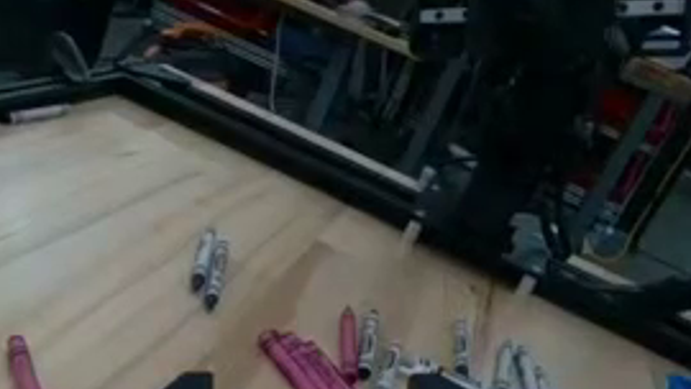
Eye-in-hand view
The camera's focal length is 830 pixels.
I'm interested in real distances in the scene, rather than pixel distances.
The distance from pixel (x=90, y=162) to pixel (x=618, y=367) is 434 millimeters.
The distance from pixel (x=643, y=206) to pixel (x=295, y=336) is 3746 millimeters.
The distance from pixel (x=249, y=182) to pixel (x=577, y=26) is 295 millimeters.
The camera is separated from pixel (x=295, y=336) by 476 millimeters.
Pixel (x=618, y=367) is at a depth of 662 millimeters.
From the viewpoint of this photo, pixel (x=638, y=200) is 3925 millimeters away.
From the lens, pixel (x=643, y=206) is about 3964 millimeters away.
The distance from the camera to pixel (x=90, y=162) is 608 millimeters.
